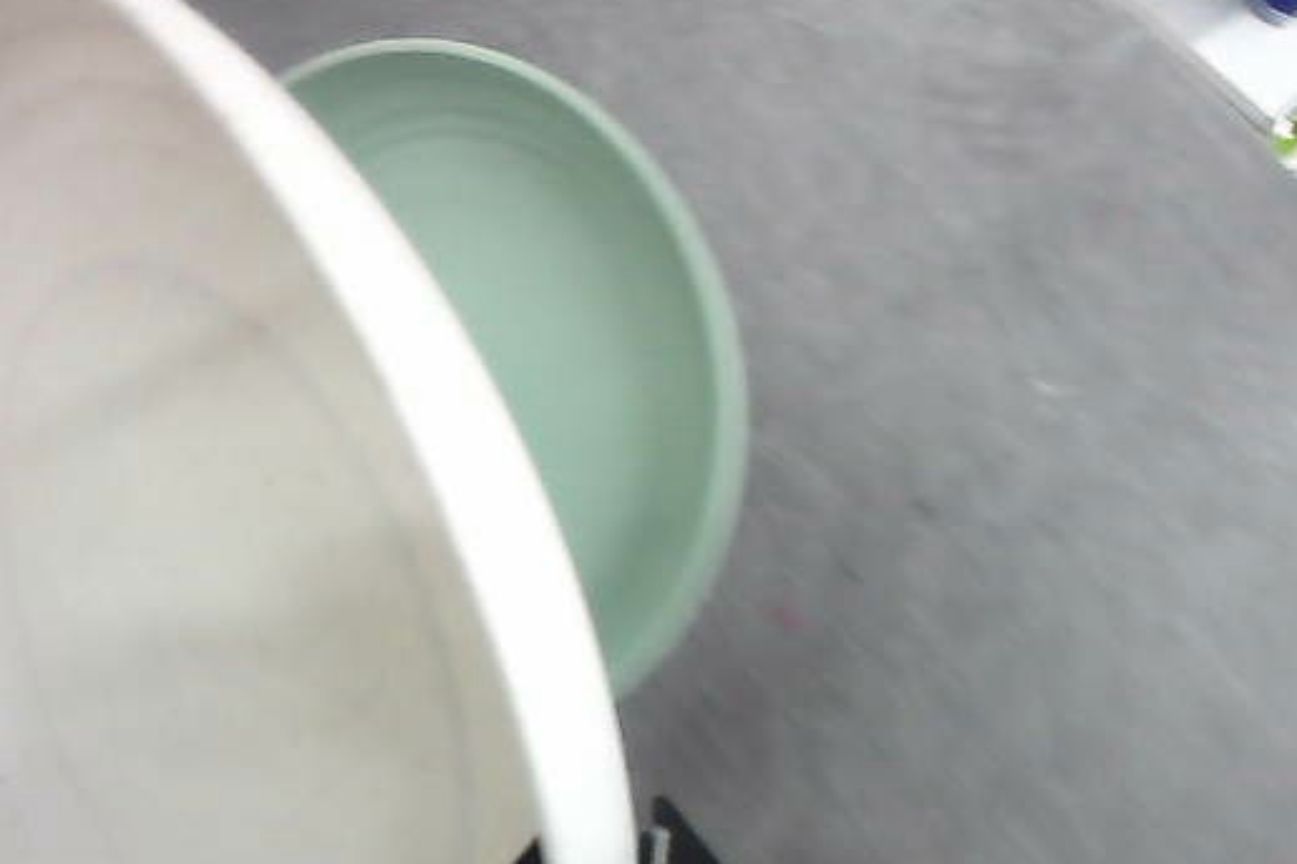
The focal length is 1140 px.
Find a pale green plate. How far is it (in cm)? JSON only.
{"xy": [567, 253], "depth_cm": 32.4}
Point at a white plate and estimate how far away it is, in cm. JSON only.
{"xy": [182, 598], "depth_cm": 16.5}
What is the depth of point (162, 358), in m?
0.148
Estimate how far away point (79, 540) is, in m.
0.177
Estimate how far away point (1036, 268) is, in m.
0.579
